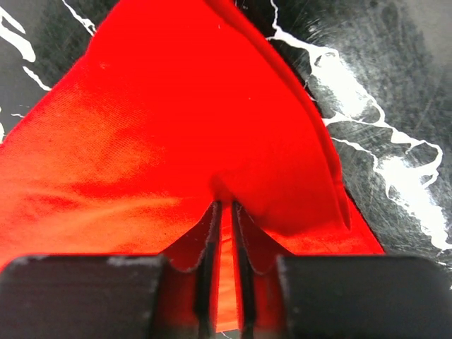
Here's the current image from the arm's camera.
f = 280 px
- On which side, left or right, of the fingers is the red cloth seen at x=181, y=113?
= left
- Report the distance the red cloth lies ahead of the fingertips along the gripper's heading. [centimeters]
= 1.4
